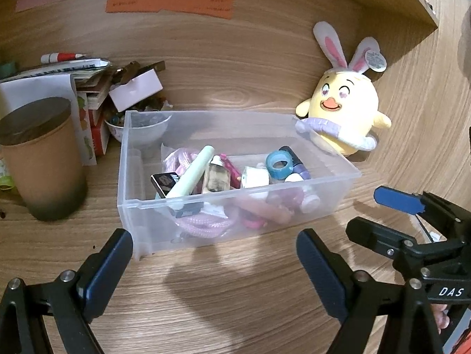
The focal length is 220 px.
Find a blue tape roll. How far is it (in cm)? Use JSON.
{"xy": [278, 156], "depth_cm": 30.5}
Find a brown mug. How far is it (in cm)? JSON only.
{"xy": [36, 140], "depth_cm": 13.4}
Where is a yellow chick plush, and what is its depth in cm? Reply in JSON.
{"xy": [342, 108], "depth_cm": 32.9}
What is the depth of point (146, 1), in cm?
24.7
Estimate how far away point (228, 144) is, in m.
0.326
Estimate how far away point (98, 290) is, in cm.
6.7
